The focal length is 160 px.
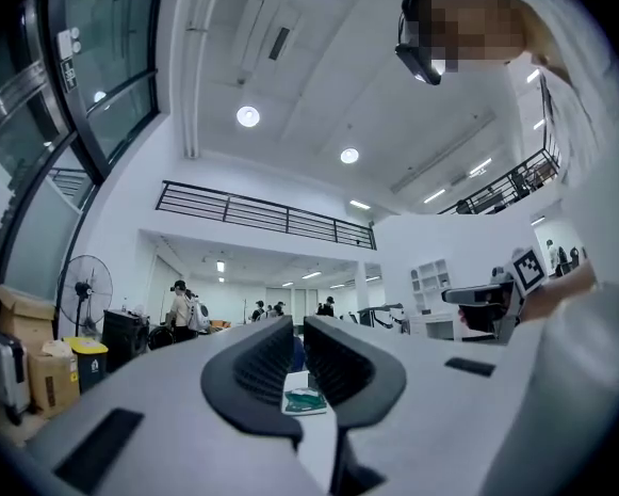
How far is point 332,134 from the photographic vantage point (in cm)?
399.3

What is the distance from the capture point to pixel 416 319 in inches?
121.83

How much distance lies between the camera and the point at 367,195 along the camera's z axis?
5.258 m

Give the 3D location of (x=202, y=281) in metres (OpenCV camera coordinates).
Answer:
(-3.946, 1.284, 5.241)

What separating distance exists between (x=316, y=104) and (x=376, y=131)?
1858 millimetres

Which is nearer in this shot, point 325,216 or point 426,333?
point 426,333

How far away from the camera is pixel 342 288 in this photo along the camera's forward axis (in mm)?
6257

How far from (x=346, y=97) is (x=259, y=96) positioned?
7.058ft

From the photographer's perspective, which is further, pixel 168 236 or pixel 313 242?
pixel 313 242

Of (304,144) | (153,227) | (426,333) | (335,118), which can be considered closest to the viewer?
(153,227)

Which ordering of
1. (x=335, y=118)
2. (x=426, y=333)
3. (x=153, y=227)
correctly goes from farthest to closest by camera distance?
1. (x=335, y=118)
2. (x=426, y=333)
3. (x=153, y=227)

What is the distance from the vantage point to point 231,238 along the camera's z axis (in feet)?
9.635

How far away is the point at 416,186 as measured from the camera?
5.372 meters

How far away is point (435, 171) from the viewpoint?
15.308 feet

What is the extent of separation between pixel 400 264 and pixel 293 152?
4.450 metres

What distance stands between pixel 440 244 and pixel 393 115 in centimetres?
351.8

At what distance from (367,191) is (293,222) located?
3129mm

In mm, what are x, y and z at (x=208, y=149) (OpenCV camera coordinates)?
(-2590, -2534, 3271)

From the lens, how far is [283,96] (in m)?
2.936

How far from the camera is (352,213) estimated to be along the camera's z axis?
526.9 centimetres

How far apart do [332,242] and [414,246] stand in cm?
209.7

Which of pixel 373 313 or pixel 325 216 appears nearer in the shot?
pixel 373 313

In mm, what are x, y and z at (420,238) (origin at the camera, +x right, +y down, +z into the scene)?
(2762, -211, 3623)
